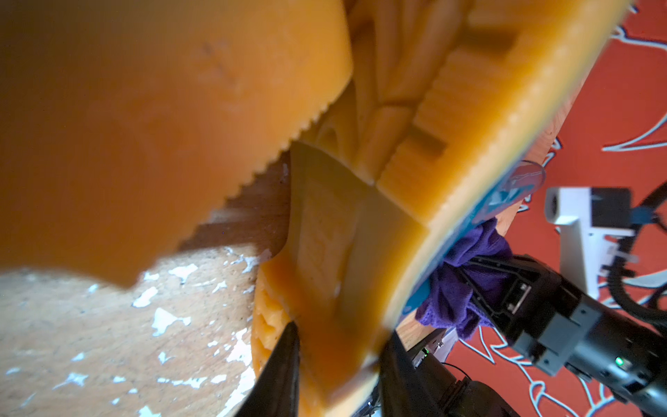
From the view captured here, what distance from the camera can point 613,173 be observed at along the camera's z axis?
442 millimetres

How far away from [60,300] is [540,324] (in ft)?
1.00

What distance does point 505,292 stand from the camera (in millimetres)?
225

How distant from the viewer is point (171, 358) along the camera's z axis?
11.1cm

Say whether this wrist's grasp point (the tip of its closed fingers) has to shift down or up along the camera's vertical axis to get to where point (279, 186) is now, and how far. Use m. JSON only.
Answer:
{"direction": "up", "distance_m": 0.057}

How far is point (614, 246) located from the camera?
0.21 m

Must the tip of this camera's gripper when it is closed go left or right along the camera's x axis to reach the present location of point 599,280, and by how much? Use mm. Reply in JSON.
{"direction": "right", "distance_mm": 243}

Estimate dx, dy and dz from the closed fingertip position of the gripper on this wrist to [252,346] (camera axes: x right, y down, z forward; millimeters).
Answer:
(-47, 25, 35)

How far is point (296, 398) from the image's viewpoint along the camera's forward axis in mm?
79

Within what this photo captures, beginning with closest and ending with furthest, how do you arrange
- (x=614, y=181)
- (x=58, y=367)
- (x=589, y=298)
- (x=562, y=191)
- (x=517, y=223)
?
(x=58, y=367), (x=589, y=298), (x=562, y=191), (x=614, y=181), (x=517, y=223)

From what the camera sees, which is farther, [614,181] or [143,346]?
[614,181]

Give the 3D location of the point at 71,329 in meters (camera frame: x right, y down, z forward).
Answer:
(-0.093, 0.042, 0.082)

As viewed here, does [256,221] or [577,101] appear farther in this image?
[577,101]

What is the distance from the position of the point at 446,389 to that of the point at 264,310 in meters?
0.39

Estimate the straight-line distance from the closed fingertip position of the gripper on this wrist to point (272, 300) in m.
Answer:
0.03

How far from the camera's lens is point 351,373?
0.249 feet

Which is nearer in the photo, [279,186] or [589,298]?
[279,186]

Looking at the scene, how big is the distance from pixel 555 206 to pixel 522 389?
0.58m

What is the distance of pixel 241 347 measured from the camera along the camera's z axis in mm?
138

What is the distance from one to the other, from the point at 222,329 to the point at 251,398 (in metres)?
0.07

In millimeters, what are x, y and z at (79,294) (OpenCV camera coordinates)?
(-88, 30, 79)

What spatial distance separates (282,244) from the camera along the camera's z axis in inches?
4.97

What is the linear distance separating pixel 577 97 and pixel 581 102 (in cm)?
1.2

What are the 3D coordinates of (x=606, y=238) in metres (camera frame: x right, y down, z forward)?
(0.240, 0.031, 0.208)

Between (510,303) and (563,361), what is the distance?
5.2 cm

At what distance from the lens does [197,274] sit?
103 mm

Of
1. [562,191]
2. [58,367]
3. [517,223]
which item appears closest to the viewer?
[58,367]
